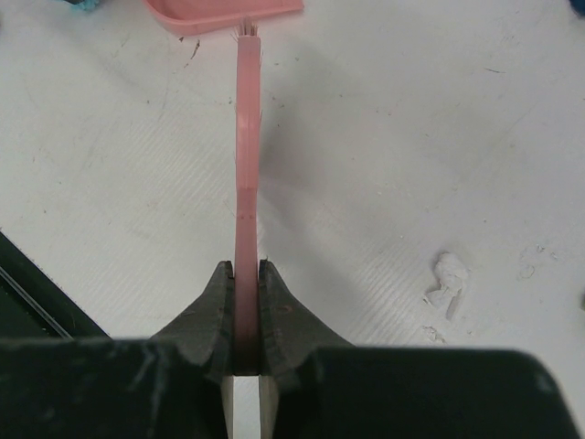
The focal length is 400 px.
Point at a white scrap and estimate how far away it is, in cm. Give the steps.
Location: (452, 272)
Opposite edges: (440, 307), (457, 256)
Size in the image = √((457 − 440)² + (307 − 256)²) = 54 px
Physical size ≈ 3.9 cm
Depth = focal length × physical size ÷ size in the image = 400 × 3.9 ÷ 54 = 28.9 cm
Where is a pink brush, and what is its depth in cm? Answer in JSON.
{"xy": [247, 101], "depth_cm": 16.2}
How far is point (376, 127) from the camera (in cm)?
29.9
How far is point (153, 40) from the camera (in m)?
0.339
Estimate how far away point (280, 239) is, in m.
0.306
